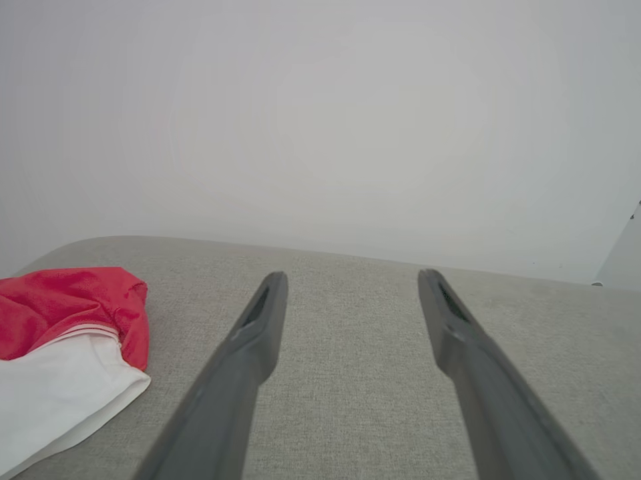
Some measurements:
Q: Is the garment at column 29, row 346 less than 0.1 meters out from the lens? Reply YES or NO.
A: NO
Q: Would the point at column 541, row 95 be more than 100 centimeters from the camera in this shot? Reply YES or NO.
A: NO
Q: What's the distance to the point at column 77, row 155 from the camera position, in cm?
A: About 54.9 centimeters from the camera.
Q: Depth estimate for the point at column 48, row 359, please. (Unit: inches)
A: Around 9.0 inches.
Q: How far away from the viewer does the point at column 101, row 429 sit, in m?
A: The point at column 101, row 429 sits about 0.235 meters away.
